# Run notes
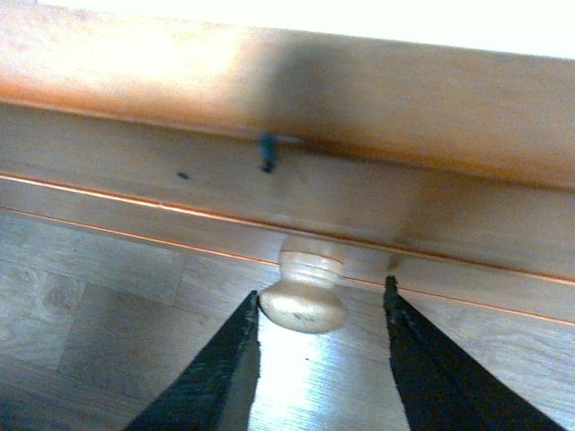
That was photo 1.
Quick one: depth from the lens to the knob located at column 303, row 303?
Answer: Its depth is about 9.0 centimetres.
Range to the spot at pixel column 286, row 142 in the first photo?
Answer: 6.7 centimetres.
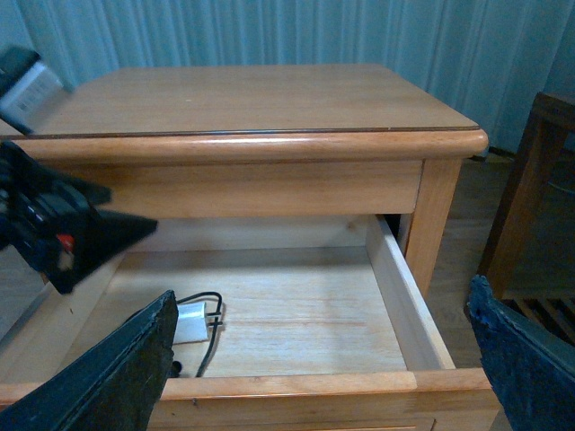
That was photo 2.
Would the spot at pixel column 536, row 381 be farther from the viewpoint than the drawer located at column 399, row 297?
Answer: No
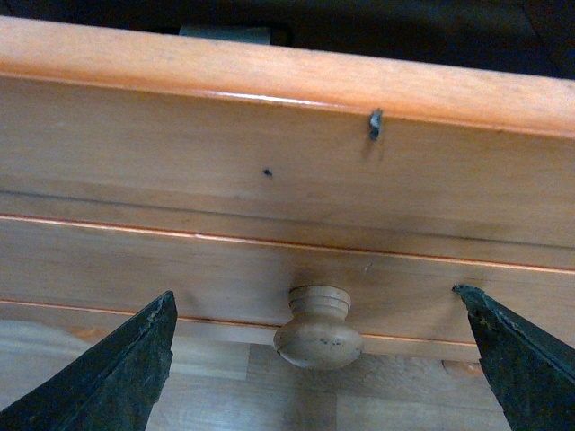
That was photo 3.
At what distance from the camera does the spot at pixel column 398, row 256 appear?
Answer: 8.8 centimetres, roughly.
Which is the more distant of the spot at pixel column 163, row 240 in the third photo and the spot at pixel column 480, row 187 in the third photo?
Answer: I think the spot at pixel column 163, row 240 in the third photo.
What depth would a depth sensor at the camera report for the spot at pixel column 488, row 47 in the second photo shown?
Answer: 130.5 centimetres, roughly.
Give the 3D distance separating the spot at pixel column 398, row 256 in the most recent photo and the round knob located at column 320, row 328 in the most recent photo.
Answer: That's roughly 2.7 centimetres.
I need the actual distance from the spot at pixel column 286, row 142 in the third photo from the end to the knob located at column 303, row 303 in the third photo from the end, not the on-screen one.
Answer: About 4.2 centimetres apart.
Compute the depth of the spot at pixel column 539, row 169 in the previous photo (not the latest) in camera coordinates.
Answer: Approximately 59.6 centimetres.
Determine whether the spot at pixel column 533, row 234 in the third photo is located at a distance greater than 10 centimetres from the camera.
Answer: No
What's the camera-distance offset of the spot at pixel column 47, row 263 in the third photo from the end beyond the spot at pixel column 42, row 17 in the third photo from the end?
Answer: Approximately 45.2 centimetres.
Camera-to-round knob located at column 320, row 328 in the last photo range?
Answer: About 9.1 centimetres from the camera.
